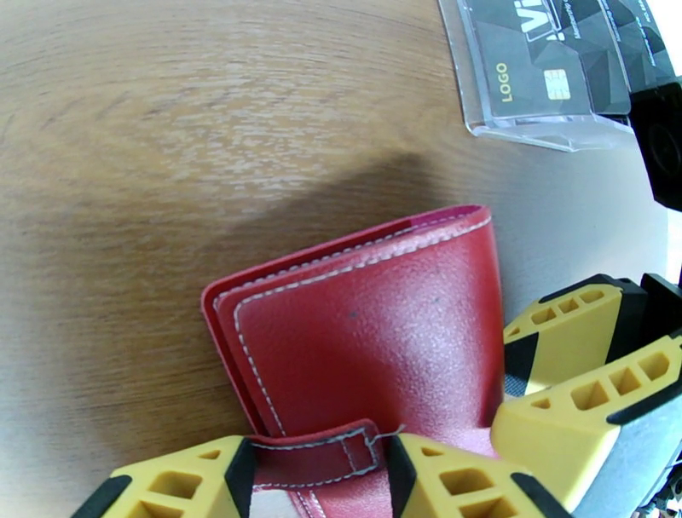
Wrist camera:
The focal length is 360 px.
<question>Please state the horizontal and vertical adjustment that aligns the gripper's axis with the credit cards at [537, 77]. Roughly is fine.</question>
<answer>Right: 7 cm and up: 10 cm</answer>
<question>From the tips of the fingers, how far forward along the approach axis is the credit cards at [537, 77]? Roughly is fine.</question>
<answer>About 5 cm</answer>
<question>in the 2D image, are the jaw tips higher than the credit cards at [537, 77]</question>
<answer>No</answer>
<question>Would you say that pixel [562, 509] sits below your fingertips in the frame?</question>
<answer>Yes</answer>
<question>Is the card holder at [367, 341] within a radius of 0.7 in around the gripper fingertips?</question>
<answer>No</answer>
